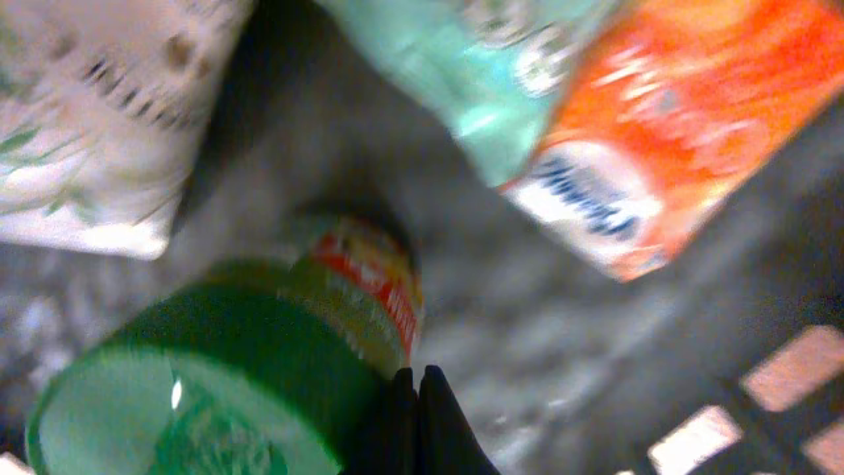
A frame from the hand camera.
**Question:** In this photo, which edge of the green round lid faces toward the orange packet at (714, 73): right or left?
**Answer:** right

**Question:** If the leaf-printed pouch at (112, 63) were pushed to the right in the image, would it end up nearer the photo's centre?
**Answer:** yes

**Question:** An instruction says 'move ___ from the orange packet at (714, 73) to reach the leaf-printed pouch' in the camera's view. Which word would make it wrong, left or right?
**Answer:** right

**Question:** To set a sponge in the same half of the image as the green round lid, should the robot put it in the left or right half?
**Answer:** left

